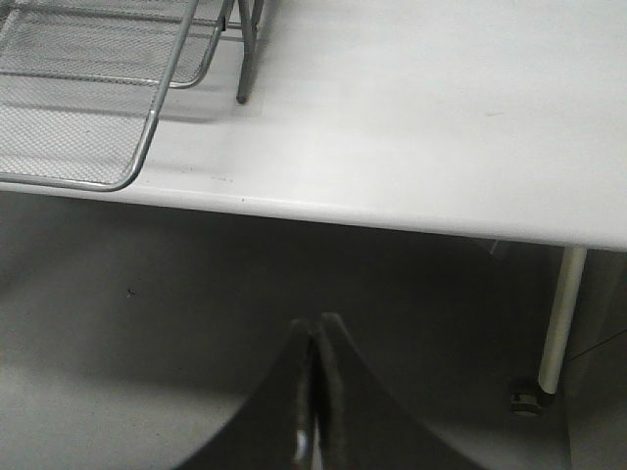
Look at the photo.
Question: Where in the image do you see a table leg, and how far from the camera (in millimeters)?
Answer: (558,314), 786 millimeters

